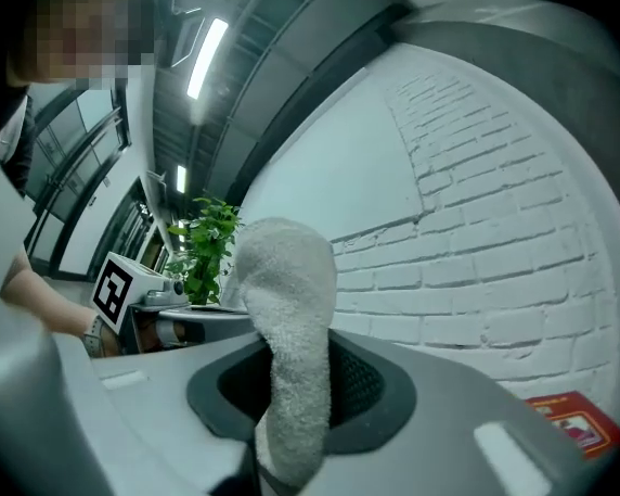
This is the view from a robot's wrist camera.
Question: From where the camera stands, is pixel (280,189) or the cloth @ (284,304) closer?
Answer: The cloth @ (284,304)

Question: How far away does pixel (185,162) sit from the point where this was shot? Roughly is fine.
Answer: ~3019 millimetres

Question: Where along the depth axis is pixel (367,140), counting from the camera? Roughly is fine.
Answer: ~677 millimetres

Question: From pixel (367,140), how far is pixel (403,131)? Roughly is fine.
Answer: ~193 millimetres

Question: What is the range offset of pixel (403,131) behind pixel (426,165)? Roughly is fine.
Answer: ~108 millimetres

